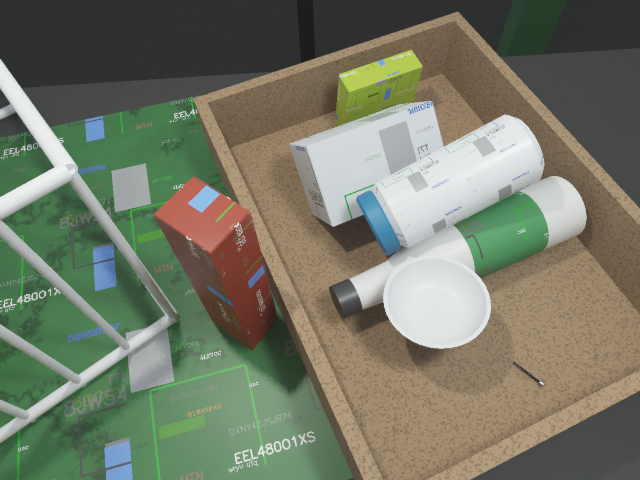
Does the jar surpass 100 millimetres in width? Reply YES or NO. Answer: NO
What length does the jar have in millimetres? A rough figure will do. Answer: 141 millimetres
